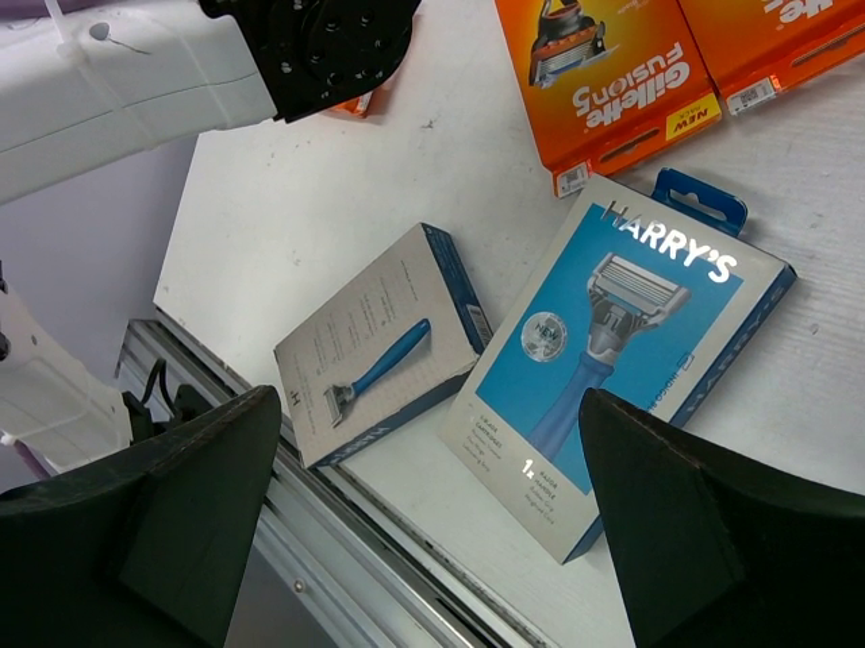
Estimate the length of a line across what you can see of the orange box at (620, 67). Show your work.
Real span ≈ 10.1 cm
Edge pixels: (524, 100), (693, 43)
Span in the image = √((693 - 524)² + (100 - 43)²) = 178 px
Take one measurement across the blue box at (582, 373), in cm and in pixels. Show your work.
Real span ≈ 20.5 cm
Edge pixels: (492, 492), (722, 192)
Span in the image = √((722 - 492)² + (492 - 192)²) = 378 px
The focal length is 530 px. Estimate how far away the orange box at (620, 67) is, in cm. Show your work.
Depth = focal length × real span / span in the image = 530 × 10.1 / 178 = 30.1 cm
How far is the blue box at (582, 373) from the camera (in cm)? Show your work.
Depth = focal length × real span / span in the image = 530 × 20.5 / 378 = 28.7 cm
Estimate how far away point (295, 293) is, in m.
0.521
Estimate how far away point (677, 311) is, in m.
0.262
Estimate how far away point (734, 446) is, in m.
0.270
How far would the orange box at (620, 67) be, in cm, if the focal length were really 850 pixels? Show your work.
Depth = focal length × real span / span in the image = 850 × 10.1 / 178 = 48.2 cm
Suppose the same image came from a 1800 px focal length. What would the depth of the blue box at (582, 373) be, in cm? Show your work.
Depth = focal length × real span / span in the image = 1800 × 20.5 / 378 = 97.6 cm
